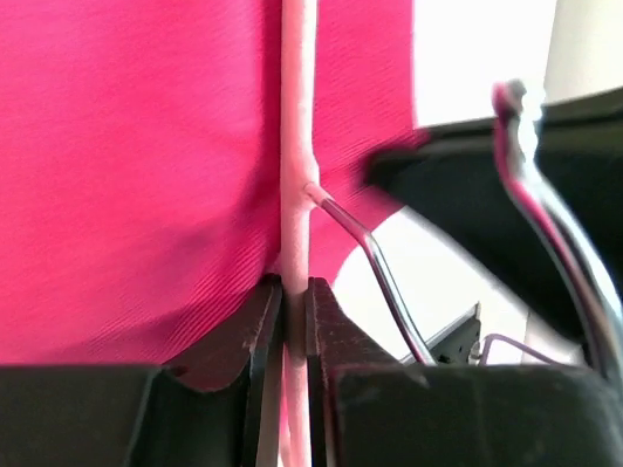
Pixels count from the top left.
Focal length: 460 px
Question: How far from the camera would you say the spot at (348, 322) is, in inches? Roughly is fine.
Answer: The distance from the camera to the spot at (348, 322) is 4in.

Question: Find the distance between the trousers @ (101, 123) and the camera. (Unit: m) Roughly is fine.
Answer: The estimated depth of the trousers @ (101, 123) from the camera is 0.11m.

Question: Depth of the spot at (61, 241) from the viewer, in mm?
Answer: The distance from the camera to the spot at (61, 241) is 112mm.

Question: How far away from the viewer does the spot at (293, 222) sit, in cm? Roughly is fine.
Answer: The distance between the lens and the spot at (293, 222) is 13cm.

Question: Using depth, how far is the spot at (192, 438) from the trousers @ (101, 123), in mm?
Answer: Measured in 3D, the distance from the spot at (192, 438) to the trousers @ (101, 123) is 91mm.

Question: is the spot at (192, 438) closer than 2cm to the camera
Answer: No

